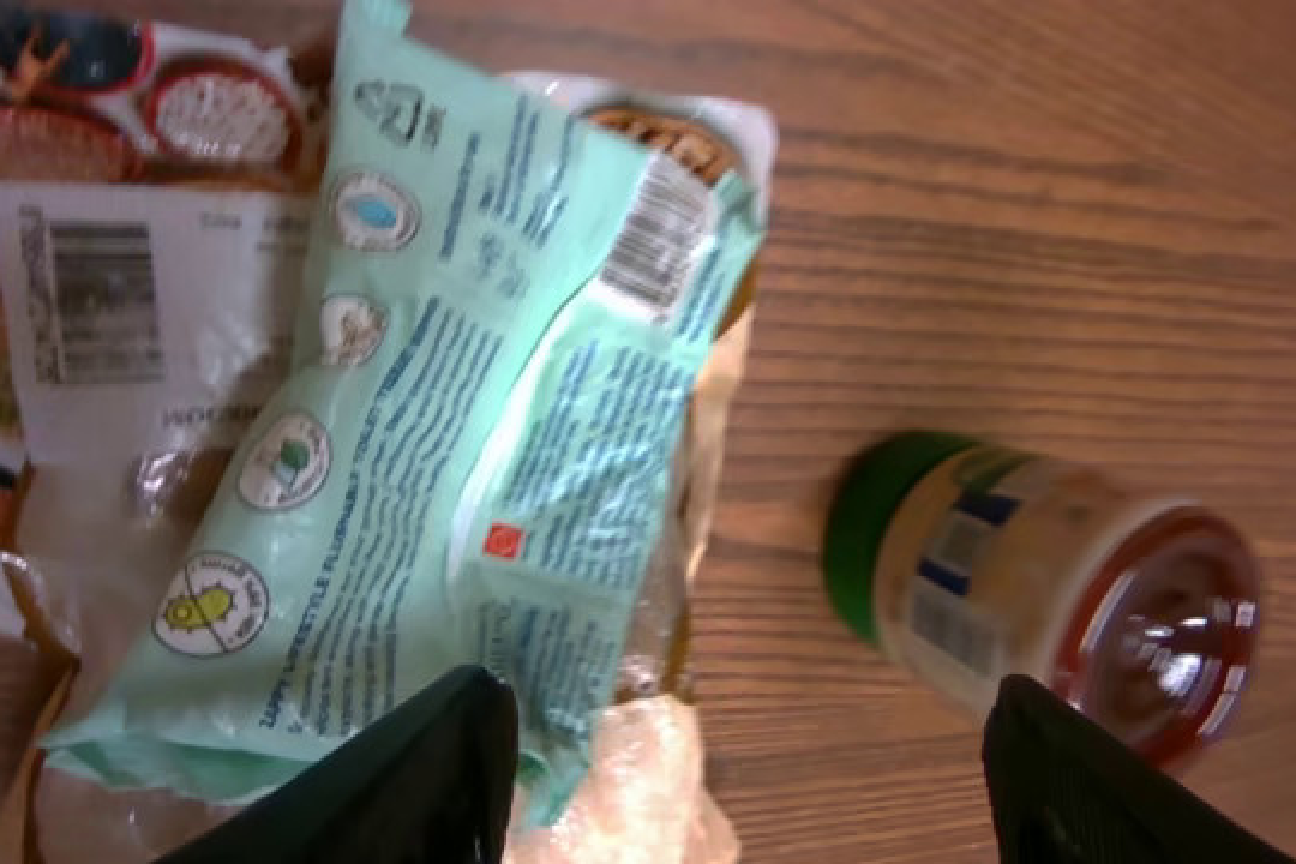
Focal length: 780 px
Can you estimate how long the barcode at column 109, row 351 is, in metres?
0.023 m
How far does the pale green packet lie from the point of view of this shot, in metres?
0.123 m
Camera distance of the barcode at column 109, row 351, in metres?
0.114 m
